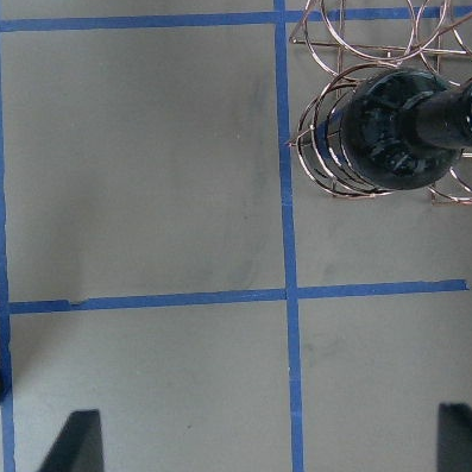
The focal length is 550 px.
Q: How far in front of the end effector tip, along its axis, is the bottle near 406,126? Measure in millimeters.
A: 133 millimeters
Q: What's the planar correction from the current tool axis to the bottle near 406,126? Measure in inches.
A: 3.2 inches to the right and 3.6 inches up
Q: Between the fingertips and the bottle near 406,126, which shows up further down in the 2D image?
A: the fingertips
